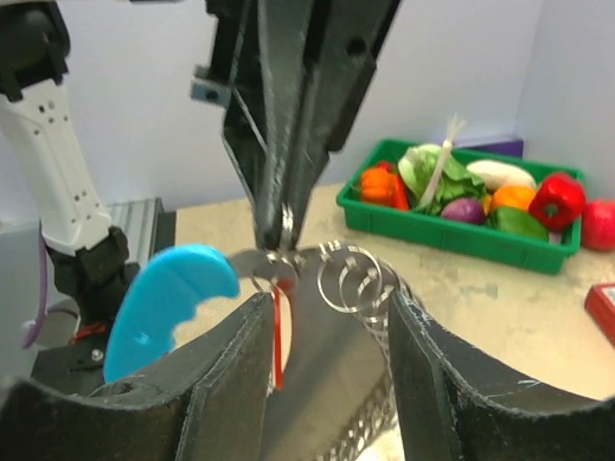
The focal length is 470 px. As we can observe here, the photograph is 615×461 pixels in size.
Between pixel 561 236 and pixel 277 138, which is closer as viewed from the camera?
pixel 277 138

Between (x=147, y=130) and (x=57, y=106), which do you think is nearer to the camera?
(x=57, y=106)

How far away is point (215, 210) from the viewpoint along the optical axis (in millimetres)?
882

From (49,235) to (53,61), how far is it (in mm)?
203

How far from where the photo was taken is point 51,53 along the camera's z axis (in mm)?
445

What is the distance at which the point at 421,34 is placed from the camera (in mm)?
822

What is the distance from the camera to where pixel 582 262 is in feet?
2.263

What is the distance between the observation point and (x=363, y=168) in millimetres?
840

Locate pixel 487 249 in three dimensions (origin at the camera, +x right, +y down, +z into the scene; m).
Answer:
(0.272, 0.029, 0.690)

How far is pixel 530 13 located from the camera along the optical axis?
32.60 inches

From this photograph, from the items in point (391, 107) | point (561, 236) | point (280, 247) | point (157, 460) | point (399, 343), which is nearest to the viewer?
point (157, 460)

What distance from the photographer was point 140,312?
0.575 ft

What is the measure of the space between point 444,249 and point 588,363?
0.857ft

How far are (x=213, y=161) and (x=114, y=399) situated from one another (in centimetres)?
85.4

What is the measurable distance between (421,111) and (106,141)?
1.918 ft

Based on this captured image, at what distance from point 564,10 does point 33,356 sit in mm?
972

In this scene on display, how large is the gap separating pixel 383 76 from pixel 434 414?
84.3 centimetres

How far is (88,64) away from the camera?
757mm

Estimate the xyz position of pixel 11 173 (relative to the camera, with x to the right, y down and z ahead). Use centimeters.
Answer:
(-51.2, -9.8, 83.1)

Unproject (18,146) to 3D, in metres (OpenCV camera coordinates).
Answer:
(-0.290, -0.084, 0.482)

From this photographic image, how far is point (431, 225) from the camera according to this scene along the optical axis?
0.705 meters

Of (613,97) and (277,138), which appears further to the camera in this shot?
(613,97)

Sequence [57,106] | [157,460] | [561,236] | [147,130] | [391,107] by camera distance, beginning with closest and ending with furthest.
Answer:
[157,460]
[57,106]
[561,236]
[147,130]
[391,107]
